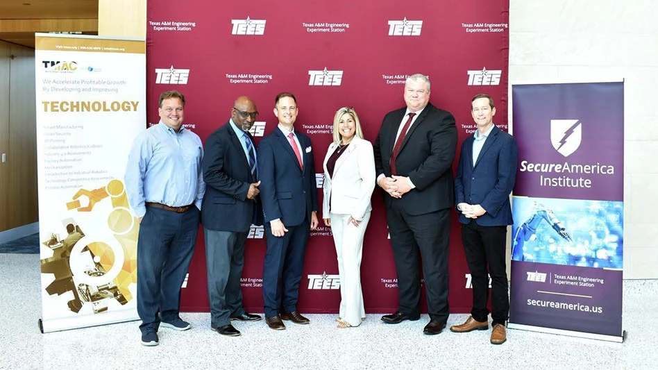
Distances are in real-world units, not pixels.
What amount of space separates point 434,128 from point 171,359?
92.5 inches

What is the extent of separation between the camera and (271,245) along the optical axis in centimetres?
372

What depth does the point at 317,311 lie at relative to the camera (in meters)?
4.17

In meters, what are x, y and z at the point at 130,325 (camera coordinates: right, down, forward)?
(-1.50, 1.07, 3.82)

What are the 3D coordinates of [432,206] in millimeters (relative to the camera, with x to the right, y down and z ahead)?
(741, 155, 3627)

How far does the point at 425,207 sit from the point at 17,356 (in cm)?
287

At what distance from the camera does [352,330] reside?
12.3 ft

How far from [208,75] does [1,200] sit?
5036mm

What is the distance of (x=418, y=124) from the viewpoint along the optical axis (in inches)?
145

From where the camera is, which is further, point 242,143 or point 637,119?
point 637,119

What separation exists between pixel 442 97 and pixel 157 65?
7.63ft

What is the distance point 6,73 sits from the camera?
7.32 metres

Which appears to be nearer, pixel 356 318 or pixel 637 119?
pixel 356 318

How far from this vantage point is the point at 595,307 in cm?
354

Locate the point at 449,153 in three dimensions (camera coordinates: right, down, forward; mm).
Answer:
(856, -222, 3586)

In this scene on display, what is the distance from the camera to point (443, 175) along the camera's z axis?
12.1ft

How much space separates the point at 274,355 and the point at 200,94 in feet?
7.06

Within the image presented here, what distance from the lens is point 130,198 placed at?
341 centimetres

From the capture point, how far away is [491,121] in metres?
3.58

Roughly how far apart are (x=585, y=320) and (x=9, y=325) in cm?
422
